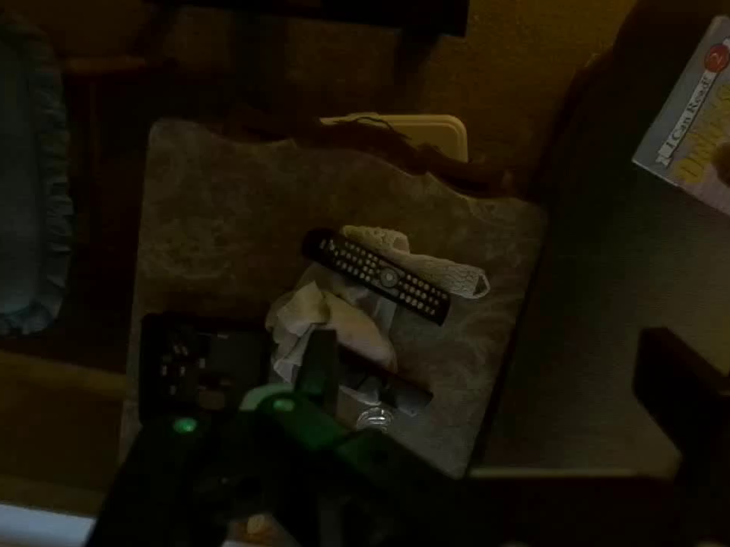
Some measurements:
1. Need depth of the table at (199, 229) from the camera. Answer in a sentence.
I'd say 29.8 in.
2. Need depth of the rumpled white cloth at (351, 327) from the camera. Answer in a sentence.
I'd say 28.2 in.
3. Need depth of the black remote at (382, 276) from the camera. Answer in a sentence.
I'd say 28.5 in.
